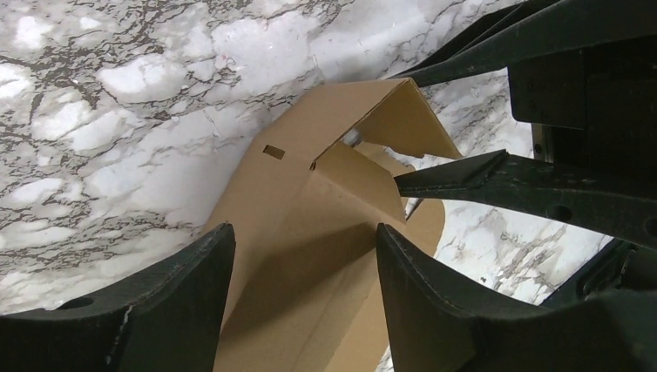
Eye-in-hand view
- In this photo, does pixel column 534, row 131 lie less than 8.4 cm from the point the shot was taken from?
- nope
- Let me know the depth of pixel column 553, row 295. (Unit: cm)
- It's about 45.0 cm away.
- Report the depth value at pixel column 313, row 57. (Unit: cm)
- 23.1 cm, roughly.
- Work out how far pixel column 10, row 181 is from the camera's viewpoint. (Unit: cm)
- I'd say 17.1 cm.
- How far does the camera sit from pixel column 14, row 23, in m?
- Pixel column 14, row 23 sits about 0.159 m away.
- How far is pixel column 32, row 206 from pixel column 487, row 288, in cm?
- Around 20.0 cm.
